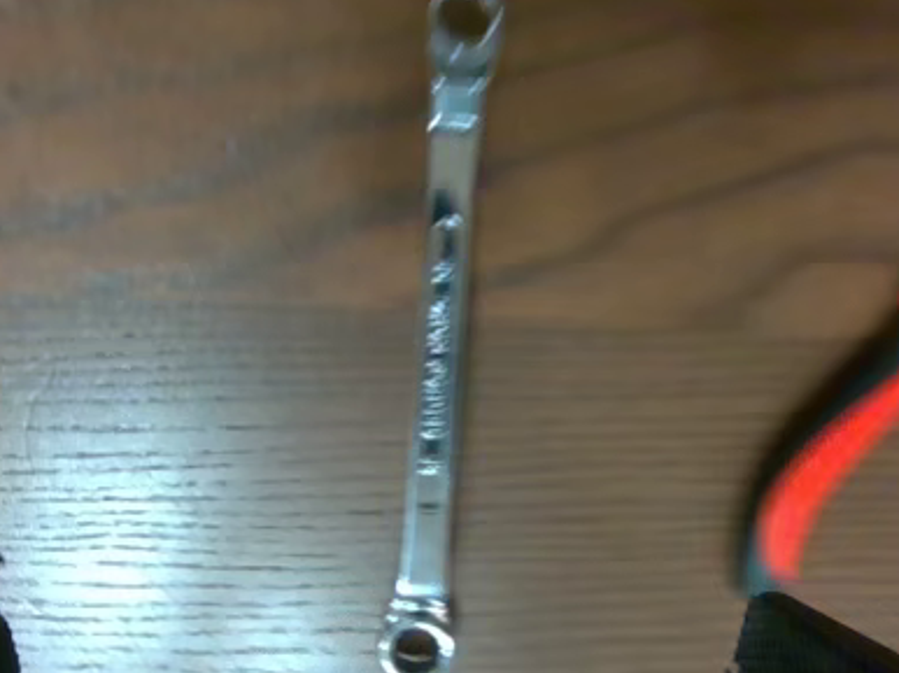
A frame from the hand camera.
- Looking down the gripper's axis, how far ahead of the tips is the silver wrench seen at [464, 12] (mm)?
- 102 mm
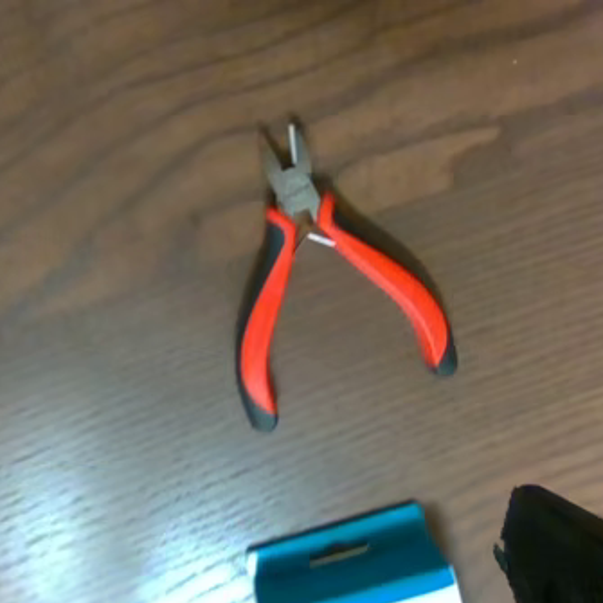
- Looking down the gripper's axis, how far ahead of the tips is the red pliers seen at [301, 204] (mm)?
- 132 mm
